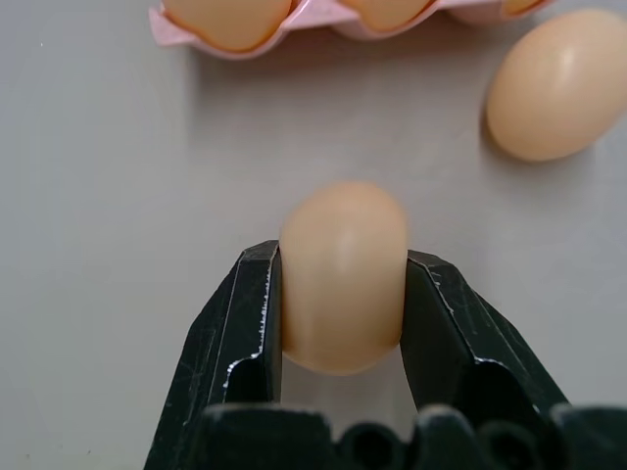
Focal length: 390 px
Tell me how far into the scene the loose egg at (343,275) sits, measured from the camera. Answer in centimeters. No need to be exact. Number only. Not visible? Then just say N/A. 8
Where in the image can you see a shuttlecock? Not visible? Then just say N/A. N/A
